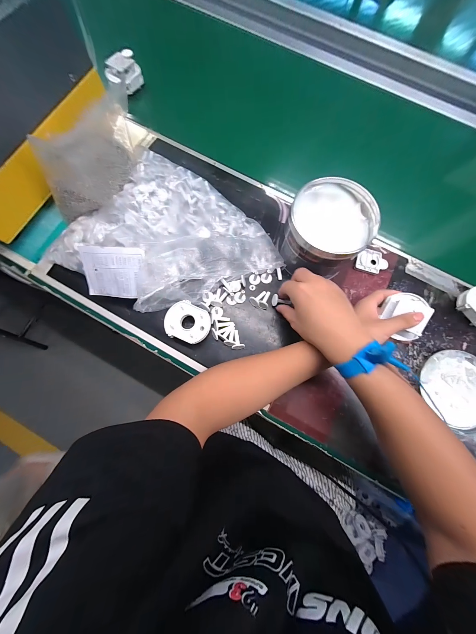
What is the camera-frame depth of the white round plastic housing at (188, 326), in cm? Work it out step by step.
Edges: (165, 314), (210, 330)
True size parallel to the image plane ≈ 7.8 cm
Apparent size = √((210 − 165)² + (330 − 314)²) = 48 px
Focal length ≈ 210 px
Distance from the camera = focal length × true size / apparent size = 210 × 7.8 / 48 = 34.1 cm
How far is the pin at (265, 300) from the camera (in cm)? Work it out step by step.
Edges: (265, 291), (262, 309)
True size parallel to the image plane ≈ 3.2 cm
Apparent size = √((265 − 262)² + (309 − 291)²) = 18 px
Distance from the camera = focal length × true size / apparent size = 210 × 3.2 / 18 = 37.3 cm
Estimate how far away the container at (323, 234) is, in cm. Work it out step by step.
Edges: (329, 177), (329, 278)
True size parallel to the image plane ≈ 17.0 cm
Apparent size = 278 − 177 = 101 px
Distance from the camera = focal length × true size / apparent size = 210 × 17.0 / 101 = 35.3 cm
